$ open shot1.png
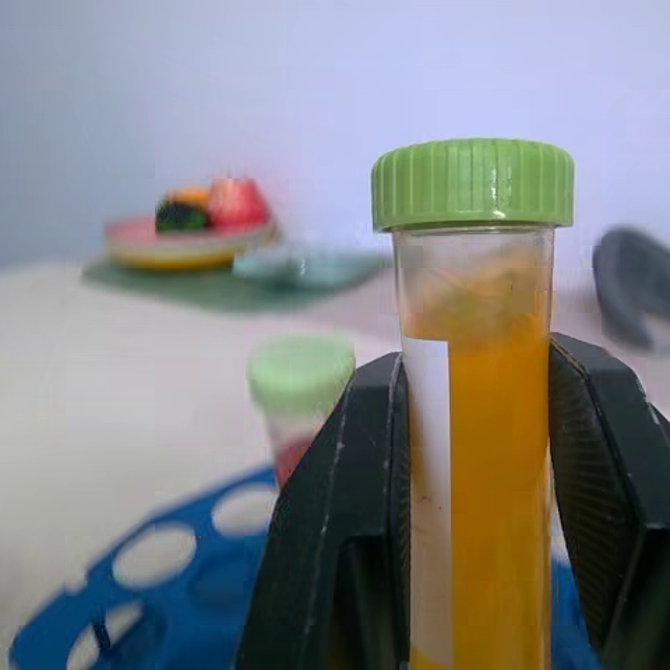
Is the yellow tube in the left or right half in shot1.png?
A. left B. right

B.

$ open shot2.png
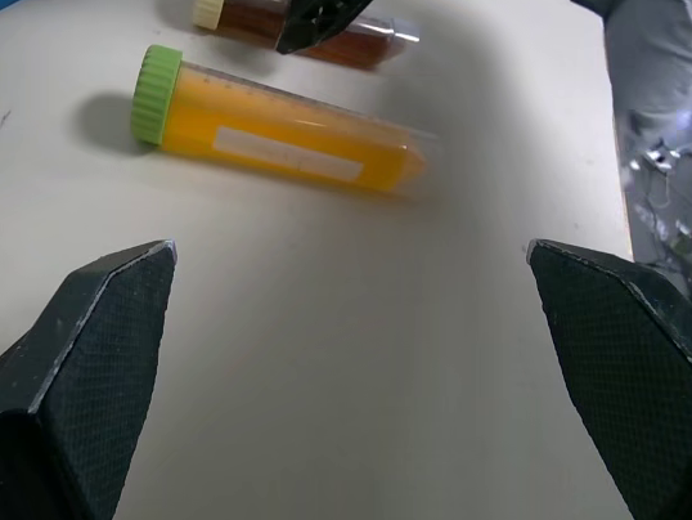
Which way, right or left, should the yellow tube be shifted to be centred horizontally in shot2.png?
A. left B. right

B.

